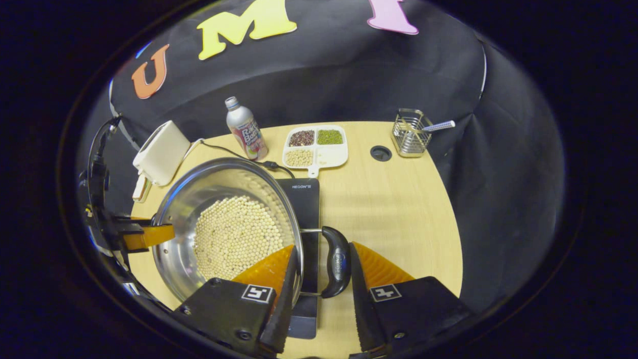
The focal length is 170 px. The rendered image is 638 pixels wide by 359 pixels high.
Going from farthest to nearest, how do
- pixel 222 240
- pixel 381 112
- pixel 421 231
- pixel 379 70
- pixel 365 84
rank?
1. pixel 381 112
2. pixel 365 84
3. pixel 379 70
4. pixel 421 231
5. pixel 222 240

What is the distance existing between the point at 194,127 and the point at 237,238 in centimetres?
66.3

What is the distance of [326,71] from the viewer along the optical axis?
414 millimetres

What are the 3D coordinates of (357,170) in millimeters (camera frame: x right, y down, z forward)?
(87, -22, 362)

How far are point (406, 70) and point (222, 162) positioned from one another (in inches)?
23.42

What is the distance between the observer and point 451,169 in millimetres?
708

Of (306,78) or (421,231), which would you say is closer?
(421,231)

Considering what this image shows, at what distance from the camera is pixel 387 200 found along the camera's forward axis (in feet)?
1.022

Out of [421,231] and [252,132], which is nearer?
[421,231]

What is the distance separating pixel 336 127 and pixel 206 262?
0.471 metres

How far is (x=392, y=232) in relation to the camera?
271 mm

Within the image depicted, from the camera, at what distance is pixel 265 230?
0.206 metres

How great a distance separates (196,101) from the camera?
1.444ft

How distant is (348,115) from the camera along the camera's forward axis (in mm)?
567

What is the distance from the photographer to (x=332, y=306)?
0.200 meters

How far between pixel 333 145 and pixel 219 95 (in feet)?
1.554

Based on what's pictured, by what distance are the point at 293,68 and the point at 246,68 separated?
0.157m

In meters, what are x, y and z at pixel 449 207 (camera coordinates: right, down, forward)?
(0.291, 0.069, 0.278)

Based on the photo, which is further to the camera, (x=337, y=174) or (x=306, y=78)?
(x=306, y=78)

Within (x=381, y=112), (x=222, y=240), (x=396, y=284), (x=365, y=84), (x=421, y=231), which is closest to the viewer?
(x=396, y=284)

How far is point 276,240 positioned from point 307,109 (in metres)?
0.512

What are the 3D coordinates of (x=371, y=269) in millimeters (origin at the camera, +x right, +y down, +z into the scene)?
(35, 68, 90)

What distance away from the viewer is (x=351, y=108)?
0.541 meters
